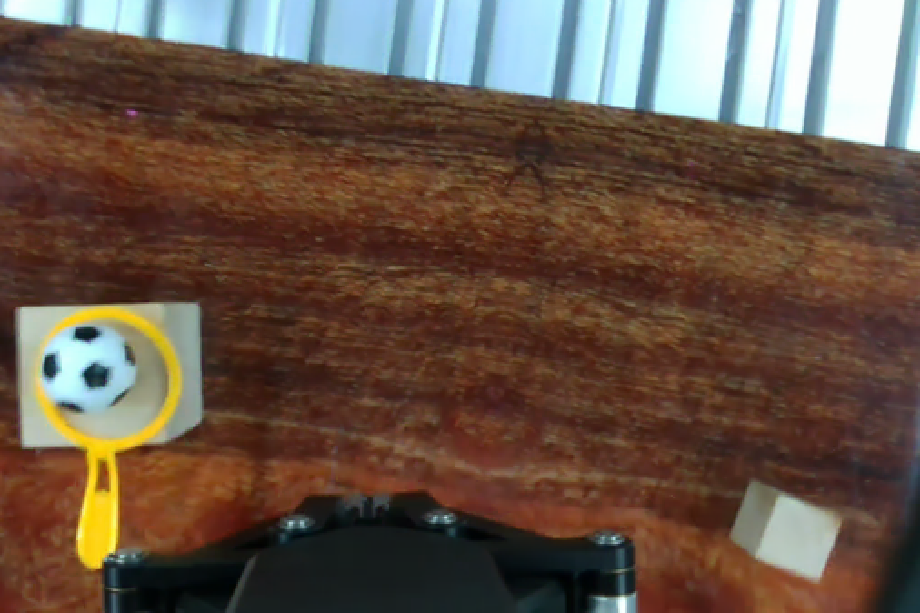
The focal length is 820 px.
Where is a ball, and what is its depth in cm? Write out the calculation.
Location: (90, 364)
Edge pixels: (88, 324), (88, 412)
Apparent size = 412 − 324 = 88 px
Real size ≈ 3.3 cm
Depth = focal length × real size ÷ apparent size = 820 × 3.3 ÷ 88 = 30.8 cm
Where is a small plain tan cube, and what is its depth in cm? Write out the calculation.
Location: (786, 530)
Edge pixels: (771, 565), (797, 499)
Apparent size = √((797 − 771)² + (565 − 499)²) = 71 px
Real size ≈ 3.1 cm
Depth = focal length × real size ÷ apparent size = 820 × 3.1 ÷ 71 = 35.8 cm
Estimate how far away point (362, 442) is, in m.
0.397
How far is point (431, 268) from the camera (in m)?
0.396
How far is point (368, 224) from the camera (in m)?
0.397
